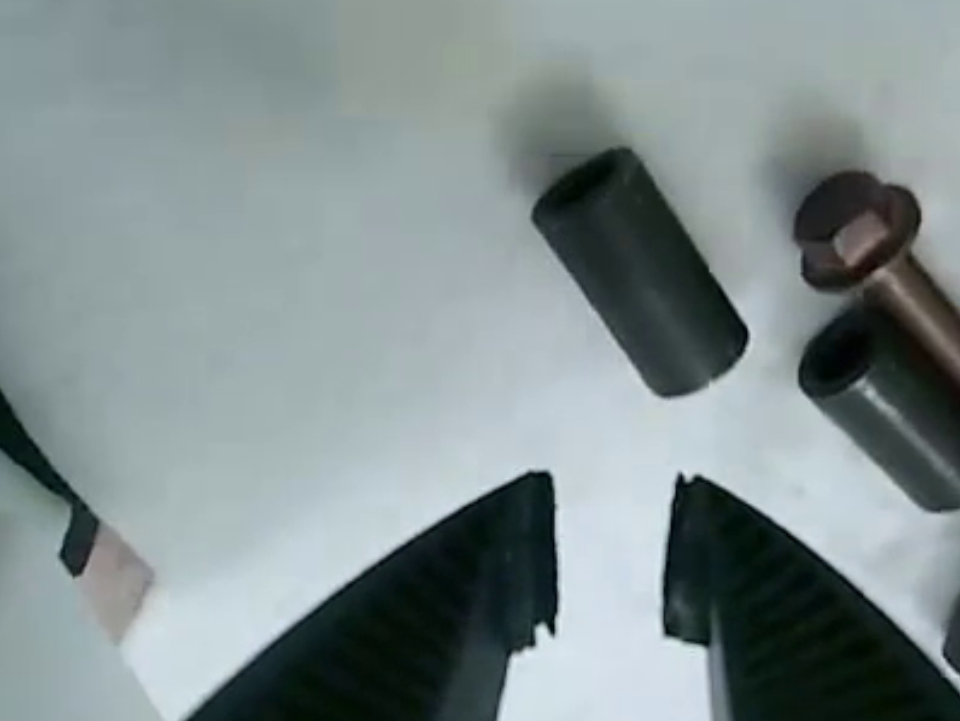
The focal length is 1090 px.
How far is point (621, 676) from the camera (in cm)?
21.1
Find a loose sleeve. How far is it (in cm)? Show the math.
Pixel: (642, 271)
Edges: (570, 169), (717, 378)
Apparent size = √((717 − 570)² + (378 − 169)²) = 256 px
Real size ≈ 4.0 cm
Distance from the camera = focal length × real size ÷ apparent size = 1090 × 4.0 ÷ 256 = 17.0 cm
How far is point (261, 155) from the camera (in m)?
0.157
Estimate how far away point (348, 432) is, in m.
0.174
